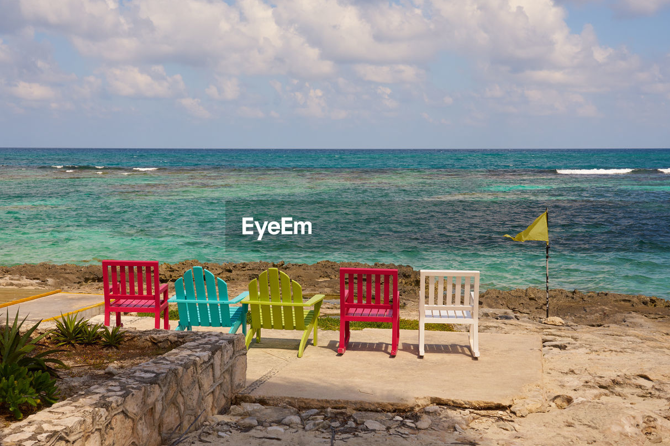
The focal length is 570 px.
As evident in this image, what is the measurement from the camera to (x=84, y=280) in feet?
41.4

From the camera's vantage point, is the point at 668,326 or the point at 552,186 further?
the point at 552,186

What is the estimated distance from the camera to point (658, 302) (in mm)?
10876

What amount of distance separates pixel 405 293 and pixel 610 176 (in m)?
43.4

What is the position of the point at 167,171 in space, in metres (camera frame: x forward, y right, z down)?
(54.67, -16.26, -5.00)

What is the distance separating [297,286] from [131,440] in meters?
3.24

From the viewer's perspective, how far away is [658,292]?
12.2 m

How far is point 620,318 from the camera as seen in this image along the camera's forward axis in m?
9.96

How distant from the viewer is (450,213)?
2535cm

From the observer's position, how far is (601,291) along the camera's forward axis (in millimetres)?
12123

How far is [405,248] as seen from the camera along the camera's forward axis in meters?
17.9

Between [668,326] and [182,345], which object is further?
[668,326]

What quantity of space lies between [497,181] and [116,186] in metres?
27.7

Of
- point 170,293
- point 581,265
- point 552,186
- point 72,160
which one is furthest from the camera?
point 72,160

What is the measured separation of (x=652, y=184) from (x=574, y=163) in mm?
34195

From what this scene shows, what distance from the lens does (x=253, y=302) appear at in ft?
22.3

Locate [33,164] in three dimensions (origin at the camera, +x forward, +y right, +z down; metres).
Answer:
(64.63, -34.56, -6.67)

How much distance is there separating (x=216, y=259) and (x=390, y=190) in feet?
70.4

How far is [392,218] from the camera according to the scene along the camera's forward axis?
2400 cm

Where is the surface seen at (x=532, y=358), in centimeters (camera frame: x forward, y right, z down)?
(654, 228, 157)

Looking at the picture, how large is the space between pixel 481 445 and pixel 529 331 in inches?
183

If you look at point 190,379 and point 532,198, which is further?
point 532,198

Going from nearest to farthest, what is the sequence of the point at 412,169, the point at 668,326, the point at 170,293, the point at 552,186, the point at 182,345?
the point at 182,345, the point at 668,326, the point at 170,293, the point at 552,186, the point at 412,169
